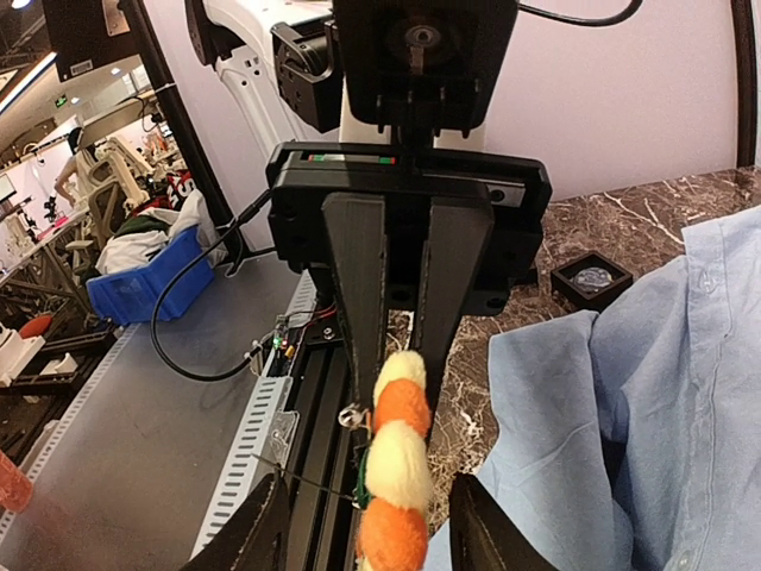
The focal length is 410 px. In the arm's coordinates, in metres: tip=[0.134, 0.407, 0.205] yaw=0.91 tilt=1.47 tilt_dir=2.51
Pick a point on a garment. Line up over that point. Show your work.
Garment: at (656, 374)
Where the gripper would land: below the picture
Error right in the picture ≈ 0.148 m
Error up in the picture ≈ 0.086 m
Picture right, in the arm's axes = (cos(yaw), sin(yaw)) = (cos(0.91), sin(0.91)) = (0.614, 0.790)
Picture up, in the arm's axes = (-sin(yaw), cos(yaw)) = (-0.790, 0.614)
Move = error right × picture right + error up × picture up = 0.148 × (0.614, 0.790) + 0.086 × (-0.790, 0.614) = (0.023, 0.170) m
New position = tip + move = (0.134, 0.407) + (0.023, 0.170) = (0.157, 0.577) m
Distance to move = √(0.023² + 0.170²) = 0.172 m
Lined up before moving (within 0.02 m)? 0.172 ≥ 0.02, so no
